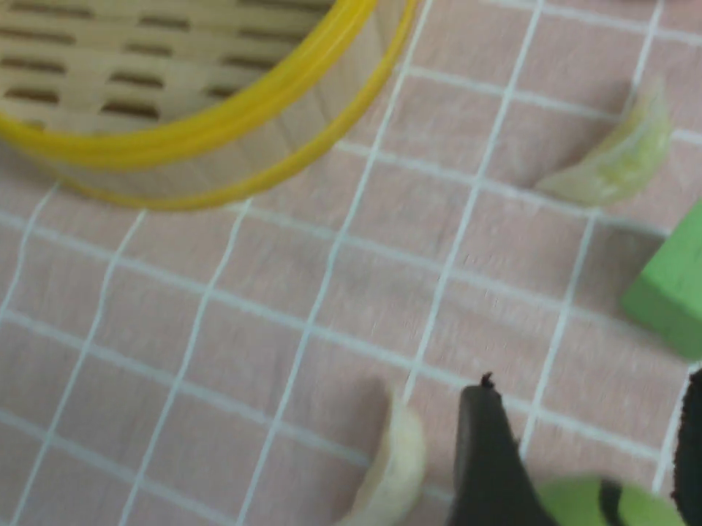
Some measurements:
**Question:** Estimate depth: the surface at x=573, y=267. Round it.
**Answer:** 27 cm

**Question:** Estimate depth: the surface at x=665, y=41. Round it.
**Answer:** 29 cm

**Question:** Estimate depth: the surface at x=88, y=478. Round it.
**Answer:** 28 cm

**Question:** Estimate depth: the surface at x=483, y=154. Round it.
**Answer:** 29 cm

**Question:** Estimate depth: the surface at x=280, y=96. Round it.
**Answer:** 25 cm

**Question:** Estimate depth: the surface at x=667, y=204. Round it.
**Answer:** 27 cm

